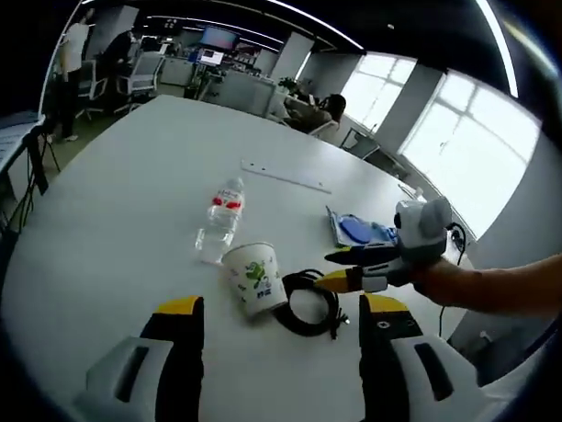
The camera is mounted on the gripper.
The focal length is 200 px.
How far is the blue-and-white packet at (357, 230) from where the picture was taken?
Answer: 0.486 m
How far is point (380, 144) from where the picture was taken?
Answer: 2.816 m
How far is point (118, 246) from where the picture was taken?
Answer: 0.201 m
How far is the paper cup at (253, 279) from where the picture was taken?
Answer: 0.215 m
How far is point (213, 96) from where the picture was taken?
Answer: 2.152 m
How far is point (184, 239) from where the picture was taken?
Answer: 0.270 m
